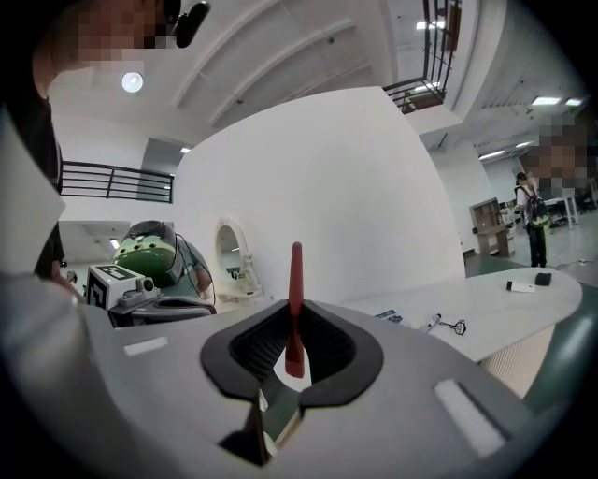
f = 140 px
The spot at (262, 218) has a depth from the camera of 4 feet.
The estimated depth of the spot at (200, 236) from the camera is 6 feet.
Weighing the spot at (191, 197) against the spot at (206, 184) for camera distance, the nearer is the spot at (206, 184).
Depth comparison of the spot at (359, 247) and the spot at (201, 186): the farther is the spot at (201, 186).
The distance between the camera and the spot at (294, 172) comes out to 3 feet.
